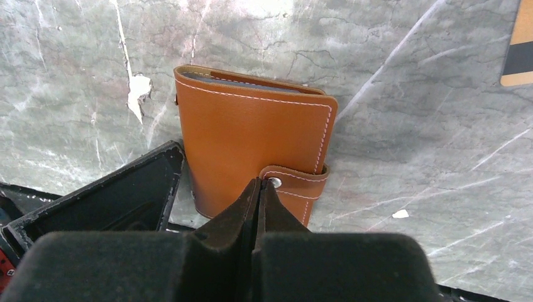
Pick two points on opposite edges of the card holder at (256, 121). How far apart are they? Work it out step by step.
True span ≈ 7.7 cm
Edges: (183, 139), (324, 157)
Apparent span = √((324 − 183)² + (157 − 139)²) = 142 px
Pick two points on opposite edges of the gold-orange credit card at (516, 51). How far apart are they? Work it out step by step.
True span ≈ 2.8 cm
Edges: (516, 16), (516, 85)
Apparent span = 85 − 16 = 69 px
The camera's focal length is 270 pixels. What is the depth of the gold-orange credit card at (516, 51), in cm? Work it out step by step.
Distance = focal length × true span ÷ apparent span = 270 × 2.8 ÷ 69 = 11.0 cm
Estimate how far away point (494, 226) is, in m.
0.168
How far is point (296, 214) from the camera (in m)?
0.168
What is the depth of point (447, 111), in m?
0.127
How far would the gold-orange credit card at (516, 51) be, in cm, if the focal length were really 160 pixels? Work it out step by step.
Distance = focal length × true span ÷ apparent span = 160 × 2.8 ÷ 69 = 6.5 cm
